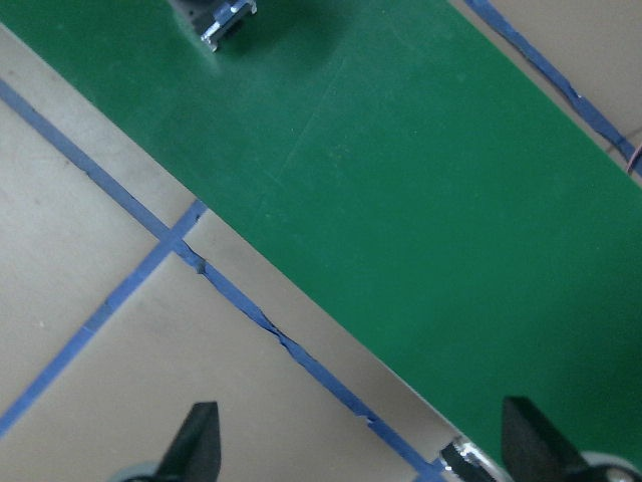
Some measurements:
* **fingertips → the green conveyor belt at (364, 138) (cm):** 12.7
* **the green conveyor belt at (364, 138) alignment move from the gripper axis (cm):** 0.8 to the right / 10.2 up
